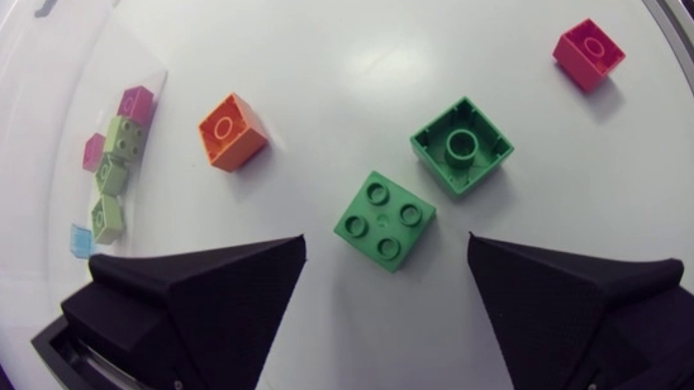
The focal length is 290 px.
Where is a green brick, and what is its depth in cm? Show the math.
Pixel: (388, 215)
Opposite edges: (354, 200), (416, 242)
Size in the image = √((416 − 354)² + (242 − 200)²) = 75 px
Physical size ≈ 3.1 cm
Distance = focal length × physical size / size in the image = 290 × 3.1 / 75 = 12.0 cm
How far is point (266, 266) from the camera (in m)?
0.073
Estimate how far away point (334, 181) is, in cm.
14.3
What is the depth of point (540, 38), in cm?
14.6
